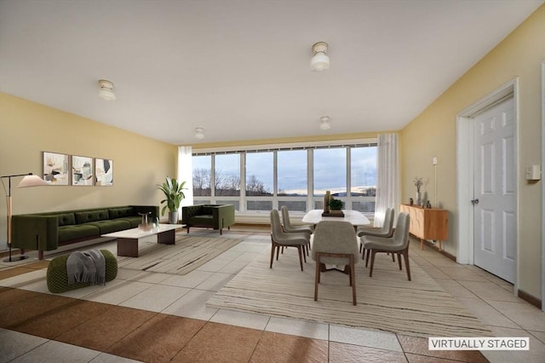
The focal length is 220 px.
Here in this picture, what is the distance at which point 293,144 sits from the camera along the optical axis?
6.88 meters

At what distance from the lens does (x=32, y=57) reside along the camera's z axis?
2.73 metres

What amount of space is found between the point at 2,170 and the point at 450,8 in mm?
6545

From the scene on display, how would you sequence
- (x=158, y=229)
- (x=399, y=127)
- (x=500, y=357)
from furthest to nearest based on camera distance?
(x=399, y=127) > (x=158, y=229) > (x=500, y=357)

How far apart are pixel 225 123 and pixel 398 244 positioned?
442 cm

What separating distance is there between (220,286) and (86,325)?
1205 millimetres

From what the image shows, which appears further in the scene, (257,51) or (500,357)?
(257,51)

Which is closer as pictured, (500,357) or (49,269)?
(500,357)

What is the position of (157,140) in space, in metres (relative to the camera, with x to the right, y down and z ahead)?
(-3.67, -1.32, 7.15)

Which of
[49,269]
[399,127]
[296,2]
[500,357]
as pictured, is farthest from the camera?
[399,127]

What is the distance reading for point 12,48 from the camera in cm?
255

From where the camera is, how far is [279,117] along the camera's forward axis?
5004 millimetres

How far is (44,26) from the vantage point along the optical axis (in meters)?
2.22

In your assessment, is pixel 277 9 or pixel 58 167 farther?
pixel 58 167

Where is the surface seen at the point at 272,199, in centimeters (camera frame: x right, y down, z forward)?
(-1, 59, 720)

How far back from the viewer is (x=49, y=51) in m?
2.62

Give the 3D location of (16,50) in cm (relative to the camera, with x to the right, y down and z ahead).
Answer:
(-298, -152, 260)

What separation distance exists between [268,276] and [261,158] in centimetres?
489

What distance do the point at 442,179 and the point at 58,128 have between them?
24.2 ft

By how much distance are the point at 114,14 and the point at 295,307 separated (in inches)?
126

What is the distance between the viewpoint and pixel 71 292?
2.47 meters

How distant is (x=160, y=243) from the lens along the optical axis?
15.3 ft

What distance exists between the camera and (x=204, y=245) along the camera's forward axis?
452 cm
